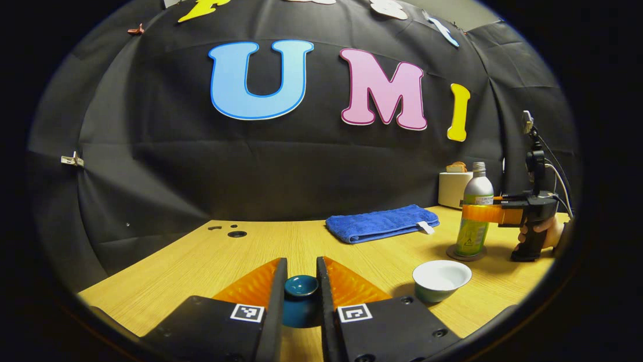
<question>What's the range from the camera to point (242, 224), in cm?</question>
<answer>Approx. 55.3 cm.</answer>
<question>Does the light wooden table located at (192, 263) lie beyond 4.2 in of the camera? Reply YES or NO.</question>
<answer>YES.</answer>
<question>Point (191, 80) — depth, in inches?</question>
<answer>Approx. 15.1 in.</answer>
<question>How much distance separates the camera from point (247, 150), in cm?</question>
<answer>Approx. 51.1 cm.</answer>
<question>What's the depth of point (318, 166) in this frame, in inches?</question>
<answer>Approx. 22.8 in.</answer>
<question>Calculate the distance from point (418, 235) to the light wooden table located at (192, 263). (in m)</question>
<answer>Approx. 0.531 m.</answer>
